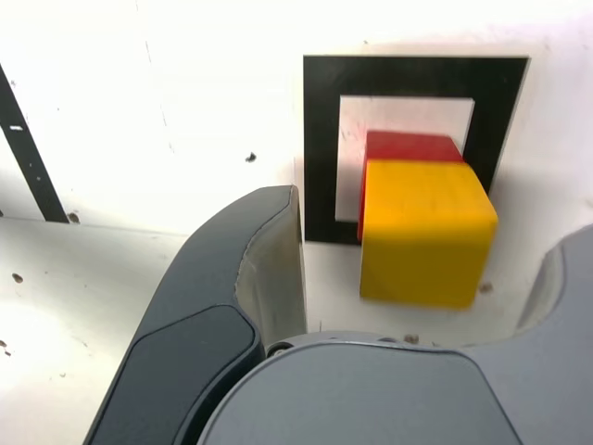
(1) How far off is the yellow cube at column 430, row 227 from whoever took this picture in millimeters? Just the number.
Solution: 114
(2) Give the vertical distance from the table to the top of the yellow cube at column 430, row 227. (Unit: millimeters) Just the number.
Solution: 82
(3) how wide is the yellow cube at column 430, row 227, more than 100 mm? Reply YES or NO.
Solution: NO.
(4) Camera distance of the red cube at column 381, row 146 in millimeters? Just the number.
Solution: 164
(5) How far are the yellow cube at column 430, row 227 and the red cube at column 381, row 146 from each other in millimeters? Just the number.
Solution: 62
